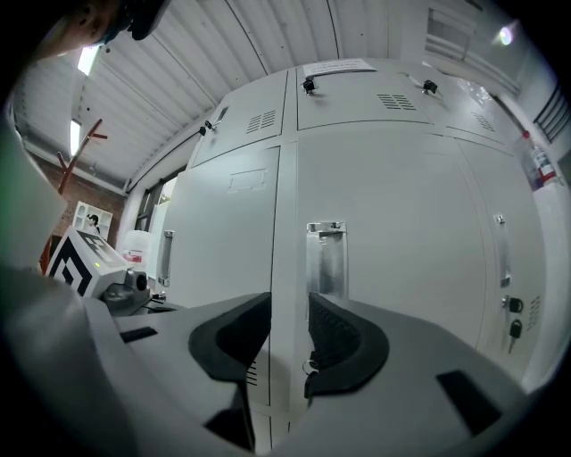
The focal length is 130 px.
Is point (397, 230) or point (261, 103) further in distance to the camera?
point (261, 103)

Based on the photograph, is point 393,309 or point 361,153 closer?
point 393,309

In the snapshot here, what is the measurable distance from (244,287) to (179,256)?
146 millimetres

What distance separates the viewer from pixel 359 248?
135 millimetres

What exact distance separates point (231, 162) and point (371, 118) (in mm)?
267

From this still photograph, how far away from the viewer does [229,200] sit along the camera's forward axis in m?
0.207

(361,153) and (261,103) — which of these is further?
(261,103)

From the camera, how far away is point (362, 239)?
136mm

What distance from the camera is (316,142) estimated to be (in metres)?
0.189

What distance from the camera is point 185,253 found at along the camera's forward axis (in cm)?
20.3

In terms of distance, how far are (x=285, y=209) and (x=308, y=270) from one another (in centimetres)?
8.2

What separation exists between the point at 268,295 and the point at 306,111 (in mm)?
316

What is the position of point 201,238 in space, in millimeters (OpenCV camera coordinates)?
(-144, 19, 202)

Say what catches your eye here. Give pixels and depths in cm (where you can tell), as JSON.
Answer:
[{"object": "handle", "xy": [326, 259], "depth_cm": 14.3}, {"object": "small key ring", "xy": [309, 366]}]

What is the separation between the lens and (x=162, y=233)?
0.749ft

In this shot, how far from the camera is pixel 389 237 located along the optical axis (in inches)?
4.98

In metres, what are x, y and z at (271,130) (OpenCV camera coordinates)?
(-0.031, -0.191, 0.232)

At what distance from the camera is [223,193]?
0.216 metres
